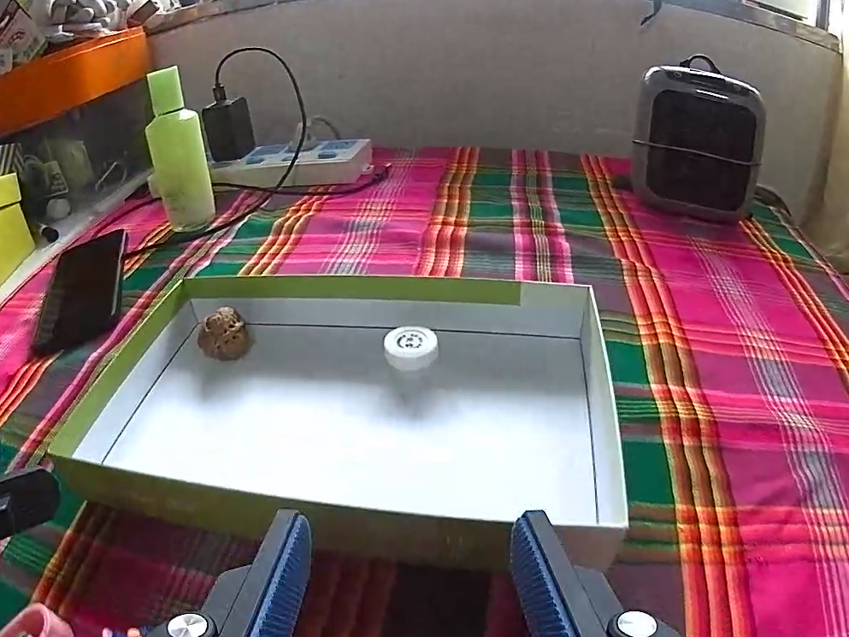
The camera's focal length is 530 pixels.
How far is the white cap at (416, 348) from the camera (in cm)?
26.5
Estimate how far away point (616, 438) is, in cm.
18.6
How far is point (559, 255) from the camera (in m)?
0.35
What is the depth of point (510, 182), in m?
0.47
